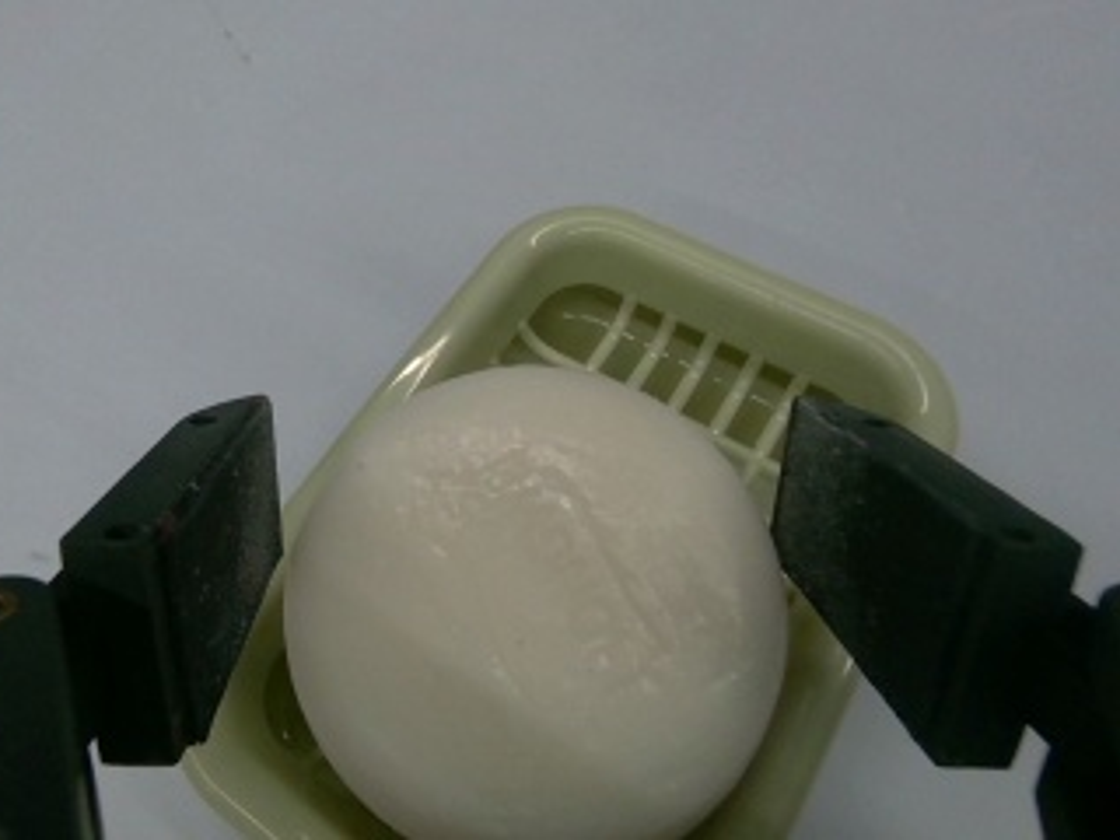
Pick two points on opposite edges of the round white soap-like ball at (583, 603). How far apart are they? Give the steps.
Physical span ≈ 6.3 cm
Edge pixels: (285, 603), (782, 603)
Apparent span = 782 - 285 = 497 px
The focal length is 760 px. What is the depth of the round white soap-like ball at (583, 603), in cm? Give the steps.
Depth = focal length · physical span / apparent span = 760 · 6.3 / 497 = 9.6 cm
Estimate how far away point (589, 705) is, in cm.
8.6
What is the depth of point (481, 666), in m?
0.089
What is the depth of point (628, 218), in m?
0.144
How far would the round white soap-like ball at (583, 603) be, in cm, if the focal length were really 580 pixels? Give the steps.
Depth = focal length · physical span / apparent span = 580 · 6.3 / 497 = 7.4 cm
